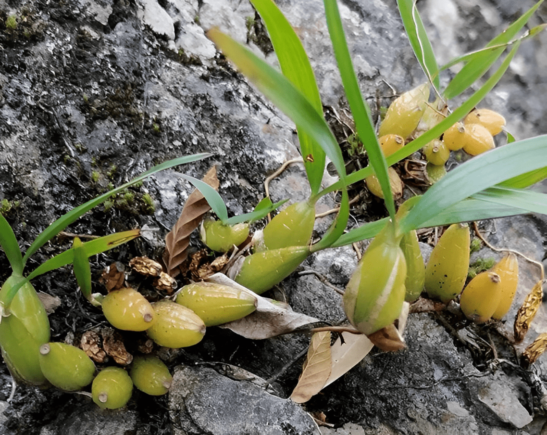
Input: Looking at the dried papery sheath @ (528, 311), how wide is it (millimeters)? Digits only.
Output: 8
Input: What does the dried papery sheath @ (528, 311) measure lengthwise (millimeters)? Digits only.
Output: 32
